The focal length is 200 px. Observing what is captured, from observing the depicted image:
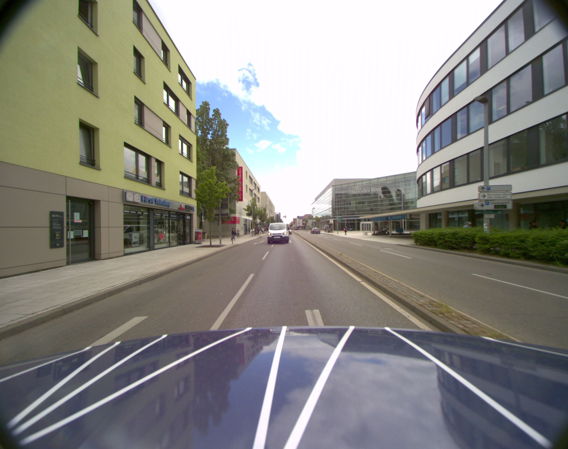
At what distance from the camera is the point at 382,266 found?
8881mm

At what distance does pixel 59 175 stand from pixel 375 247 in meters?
19.6

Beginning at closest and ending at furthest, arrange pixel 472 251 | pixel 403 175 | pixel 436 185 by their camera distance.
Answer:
1. pixel 472 251
2. pixel 436 185
3. pixel 403 175

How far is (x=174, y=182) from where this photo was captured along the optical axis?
15.3 metres

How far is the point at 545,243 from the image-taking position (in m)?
7.63

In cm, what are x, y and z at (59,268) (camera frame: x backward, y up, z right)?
(-756, -156, -854)

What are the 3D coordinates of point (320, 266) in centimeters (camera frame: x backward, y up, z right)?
(-894, -176, 160)

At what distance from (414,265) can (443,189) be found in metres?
18.0

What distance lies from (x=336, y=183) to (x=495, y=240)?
7124 cm

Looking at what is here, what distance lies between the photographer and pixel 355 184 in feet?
214

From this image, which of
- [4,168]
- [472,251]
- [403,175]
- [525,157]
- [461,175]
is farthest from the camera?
[403,175]

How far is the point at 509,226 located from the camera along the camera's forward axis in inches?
486

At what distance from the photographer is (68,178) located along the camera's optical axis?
25.8ft

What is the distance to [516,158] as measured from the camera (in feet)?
45.1

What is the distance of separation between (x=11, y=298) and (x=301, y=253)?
37.8 ft

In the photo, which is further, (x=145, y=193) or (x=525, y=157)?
(x=525, y=157)

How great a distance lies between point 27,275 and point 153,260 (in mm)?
3952

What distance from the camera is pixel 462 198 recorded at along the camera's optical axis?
1549 centimetres

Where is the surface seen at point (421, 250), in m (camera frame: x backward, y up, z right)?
(-14.47, -1.74, 9.91)

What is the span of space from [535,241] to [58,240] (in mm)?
18342

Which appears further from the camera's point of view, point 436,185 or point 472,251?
point 436,185

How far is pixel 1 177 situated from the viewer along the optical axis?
601 centimetres

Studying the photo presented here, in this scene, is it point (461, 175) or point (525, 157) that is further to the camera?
point (461, 175)
